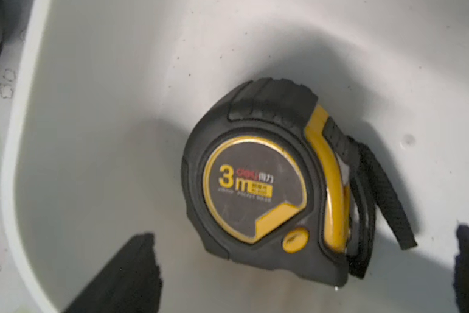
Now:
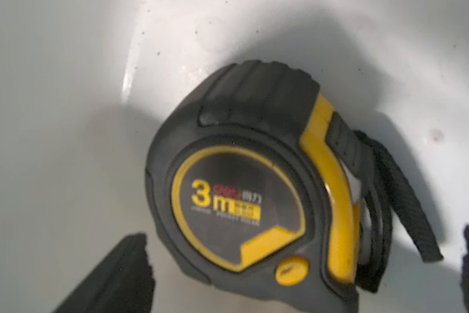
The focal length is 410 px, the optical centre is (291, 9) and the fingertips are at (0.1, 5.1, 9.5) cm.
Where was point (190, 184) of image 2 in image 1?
[218, 169]
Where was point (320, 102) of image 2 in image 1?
[318, 109]
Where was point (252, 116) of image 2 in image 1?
[269, 112]
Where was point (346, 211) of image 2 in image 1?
[338, 189]
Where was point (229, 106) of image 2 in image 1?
[251, 106]
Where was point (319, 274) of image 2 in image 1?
[317, 242]
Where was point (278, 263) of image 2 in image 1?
[285, 234]
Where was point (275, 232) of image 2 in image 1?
[283, 207]
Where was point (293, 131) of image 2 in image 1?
[298, 124]
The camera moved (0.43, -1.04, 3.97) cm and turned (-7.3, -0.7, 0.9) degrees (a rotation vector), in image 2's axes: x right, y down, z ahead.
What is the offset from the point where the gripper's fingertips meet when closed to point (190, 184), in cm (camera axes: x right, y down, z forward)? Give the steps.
In image 1: (218, 169)
Lens distortion: small
With the camera's turn undone = (218, 169) rotated by (7.3, 0.7, -0.9) degrees = (228, 112)
Shift in y = 112 − 184 = -72 px
Pixels from centre = 112 − 9 = 103 px
Depth = (focal length × move down − pixels from centre × move ahead) ÷ shift = (410 × (-1.04) − 103 × 3.97) ÷ (-72) = (-426.4 − 408.91) ÷ (-72) = -835.31 ÷ (-72) = 11.6 cm
Right of the camera ≈ -2.9 cm
Down from the camera ≈ 4.6 cm
Offset = (right, down, depth) − fingertips = (-2.9, 4.6, 11.6) − (0.1, 5.1, 9.5) = (-3.0, -0.5, 2.1) cm
Between the fingers? no
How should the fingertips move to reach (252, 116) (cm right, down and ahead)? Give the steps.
In image 1: (269, 112)
Lens distortion: small
With the camera's turn undone = (269, 112) rotated by (7.3, 0.7, -0.9) degrees = (276, 58)
Shift in y = 58 − 116 = -58 px
Pixels from centre = 58 − 9 = 49 px
Depth = (focal length × move down − pixels from centre × move ahead) ÷ shift = (410 × (-1.04) − 49 × 3.97) ÷ (-58) = (-426.4 − 194.53) ÷ (-58) = -620.93 ÷ (-58) = 10.7 cm
Right of the camera ≈ -1.0 cm
Down from the camera ≈ 2.6 cm
Offset = (right, down, depth) − fingertips = (-1.0, 2.6, 10.7) − (0.1, 5.1, 9.5) = (-1.1, -2.5, 1.2) cm
Between the fingers? no
